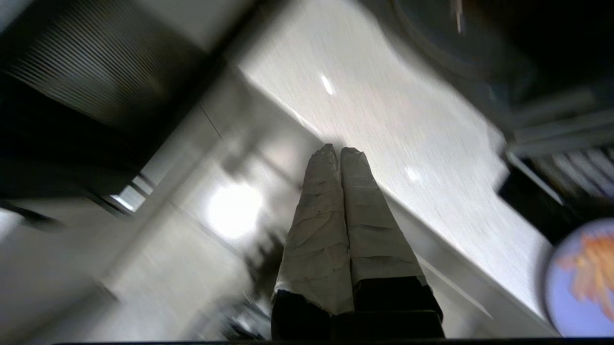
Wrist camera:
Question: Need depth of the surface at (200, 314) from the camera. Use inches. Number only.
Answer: 48.5

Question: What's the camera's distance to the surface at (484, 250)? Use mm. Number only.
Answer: 442

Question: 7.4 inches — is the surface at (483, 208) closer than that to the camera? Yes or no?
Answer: No.

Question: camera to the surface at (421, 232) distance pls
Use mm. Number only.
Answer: 432

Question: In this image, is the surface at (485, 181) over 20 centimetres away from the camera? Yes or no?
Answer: Yes.

